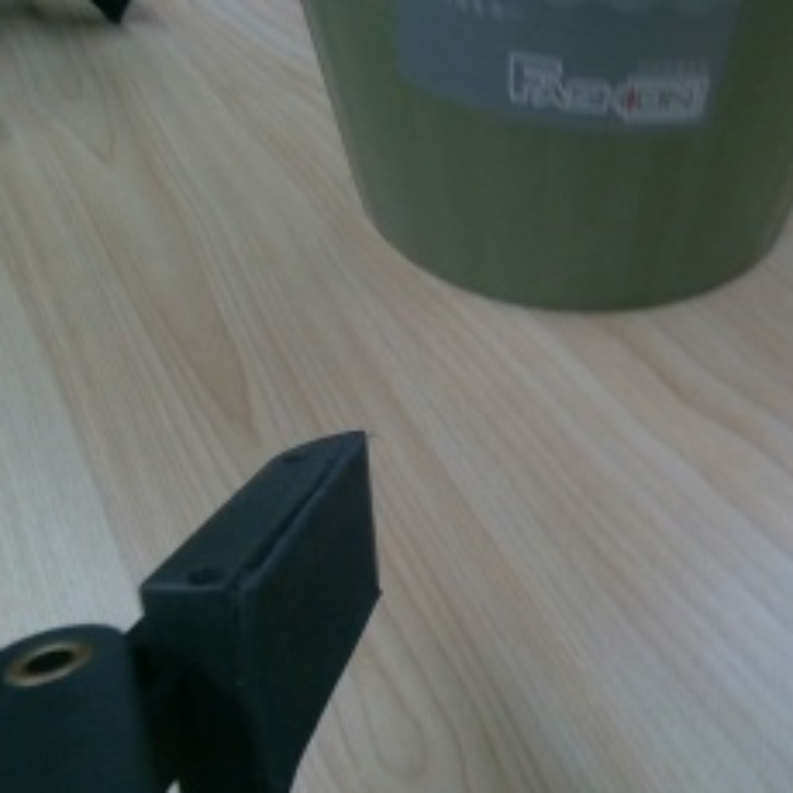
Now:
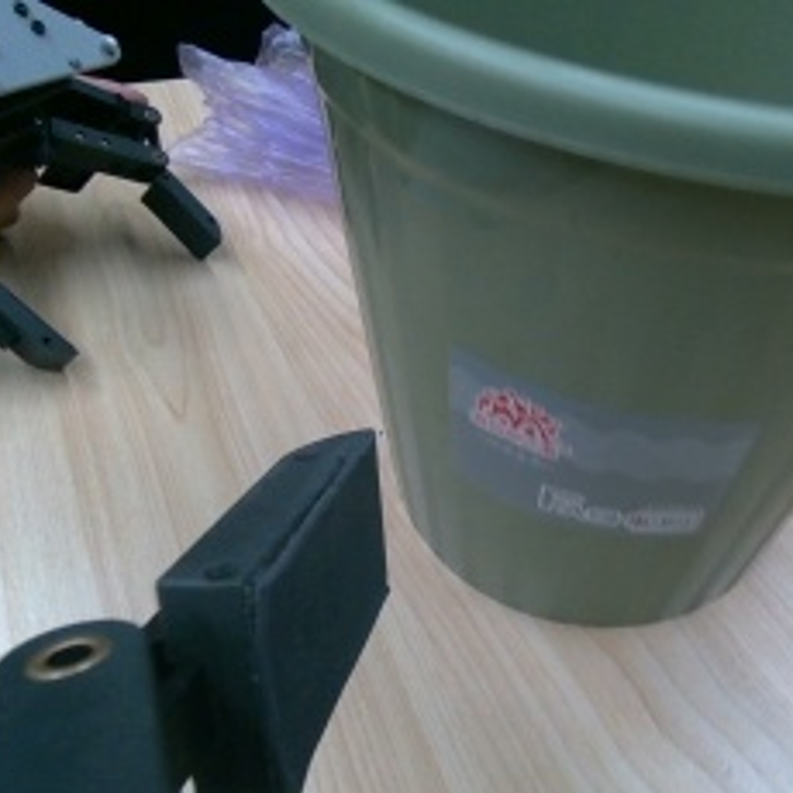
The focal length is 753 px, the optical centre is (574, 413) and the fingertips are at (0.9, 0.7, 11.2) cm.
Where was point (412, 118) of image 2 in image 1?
out of view
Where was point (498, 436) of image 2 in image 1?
out of view
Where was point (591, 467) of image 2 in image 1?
[564, 2]
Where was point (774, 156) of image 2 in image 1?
out of view
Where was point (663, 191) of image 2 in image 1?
out of view
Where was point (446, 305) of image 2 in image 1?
out of view
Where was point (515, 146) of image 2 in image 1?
out of view
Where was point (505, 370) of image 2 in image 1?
out of view
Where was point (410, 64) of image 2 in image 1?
out of view
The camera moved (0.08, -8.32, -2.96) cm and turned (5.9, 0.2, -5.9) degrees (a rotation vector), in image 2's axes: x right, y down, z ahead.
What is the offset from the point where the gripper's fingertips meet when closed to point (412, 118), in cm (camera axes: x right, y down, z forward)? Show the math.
Same point in image 1: out of view, so can't triangulate
Estimated depth ≈ 13.7 cm
Right of the camera = (x - centre x) × depth / focal length = (412 - 574) × 13.7 / 753 = -2.9 cm
Down from the camera = (y - centre y) × depth / focal length = (118 - 413) × 13.7 / 753 = -5.4 cm
Offset = (right, down, depth) - fingertips = (-2.9, -5.4, 13.7) - (0.9, 0.7, 11.2) = (-3.8, -6.1, 2.5) cm
Would the fingertips close on that exact spot? no
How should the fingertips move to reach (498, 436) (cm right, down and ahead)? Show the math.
Same point in image 1: out of view, so can't triangulate
Estimated depth ≈ 19.6 cm
Right of the camera = (x - centre x) × depth / focal length = (498 - 574) × 19.6 / 753 = -2.0 cm
Down from the camera = (y - centre y) × depth / focal length = (436 - 413) × 19.6 / 753 = 0.6 cm
Offset = (right, down, depth) - fingertips = (-2.0, 0.6, 19.6) - (0.9, 0.7, 11.2) = (-2.9, -0.1, 8.4) cm
Would the fingertips close on that exact spot? no
